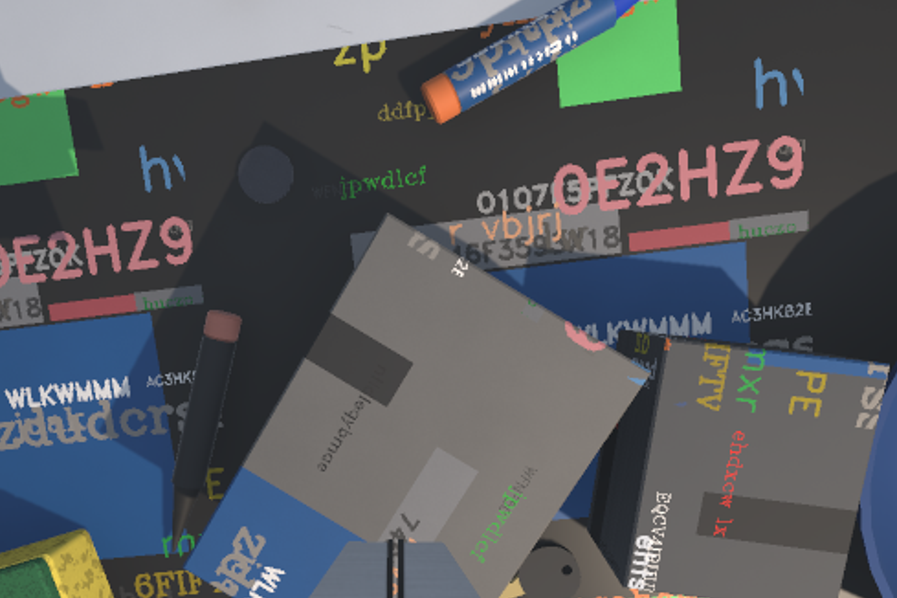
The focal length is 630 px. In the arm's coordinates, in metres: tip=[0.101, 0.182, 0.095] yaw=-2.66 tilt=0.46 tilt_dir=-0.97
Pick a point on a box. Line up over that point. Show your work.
Box: pixel (415, 431)
Where the gripper would land: (413, 441)
Error right in the image ≈ 0.001 m
Error up in the image ≈ 0.003 m
Image right, in the arm's axes = (cos(yaw), sin(yaw)) = (cos(-2.66), sin(-2.66)) = (-0.886, -0.463)
Image up, in the arm's axes = (-sin(yaw), cos(yaw)) = (0.463, -0.886)
Move = error right × image right + error up × image up = 0.001 × (-0.886, -0.463) + 0.003 × (0.463, -0.886) = (0.001, -0.003) m
Target = tip + move = (0.101, 0.182) + (0.001, -0.003) = (0.102, 0.179) m
Length of the move = √(0.001² + (-0.003)²) = 0.003 m
Lined up before moving (within 0.02 m)? 0.003 < 0.02, so yes
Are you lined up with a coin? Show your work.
Coin: pixel (265, 175)
Where the gripper would land: (413, 441)
Error right in the image ≈ -0.057 m
Error up in the image ≈ 0.085 m
Image right, in the arm's axes = (cos(yaw), sin(yaw)) = (cos(-2.66), sin(-2.66)) = (-0.886, -0.463)
Image up, in the arm's axes = (-sin(yaw), cos(yaw)) = (0.463, -0.886)
Move = error right × image right + error up × image up = -0.057 × (-0.886, -0.463) + 0.085 × (0.463, -0.886) = (0.090, -0.049) m
Target = tip + move = (0.101, 0.182) + (0.090, -0.049) = (0.191, 0.133) m
Length of the move = √(0.090² + (-0.049)²) = 0.102 m
Lined up (within 0.02 m)? 0.102 ≥ 0.02, so no
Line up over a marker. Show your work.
Marker: pixel (202, 415)
Where the gripper would land: (413, 441)
Error right in the image ≈ -0.080 m
Error up in the image ≈ -0.003 m
Image right, in the arm's axes = (cos(yaw), sin(yaw)) = (cos(-2.66), sin(-2.66)) = (-0.886, -0.463)
Image up, in the arm's axes = (-sin(yaw), cos(yaw)) = (0.463, -0.886)
Move = error right × image right + error up × image up = -0.080 × (-0.886, -0.463) + (-0.003) × (0.463, -0.886) = (0.069, 0.040) m
Target = tip + move = (0.101, 0.182) + (0.069, 0.040) = (0.170, 0.222) m
Length of the move = √(0.069² + 0.040²) = 0.080 m
Lined up before moving (within 0.02 m)? 0.080 ≥ 0.02, so no
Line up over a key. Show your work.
Key: pixel (545, 576)
Where the gripper would land: (413, 441)
Error right in the image ≈ 0.049 m
Error up in the image ≈ -0.065 m
Image right, in the arm's axes = (cos(yaw), sin(yaw)) = (cos(-2.66), sin(-2.66)) = (-0.886, -0.463)
Image up, in the arm's axes = (-sin(yaw), cos(yaw)) = (0.463, -0.886)
Move = error right × image right + error up × image up = 0.049 × (-0.886, -0.463) + (-0.065) × (0.463, -0.886) = (-0.074, 0.035) m
Target = tip + move = (0.101, 0.182) + (-0.074, 0.035) = (0.027, 0.217) m
Length of the move = √((-0.074)² + 0.035²) = 0.082 m
Lined up before moving (within 0.02 m)? 0.082 ≥ 0.02, so no
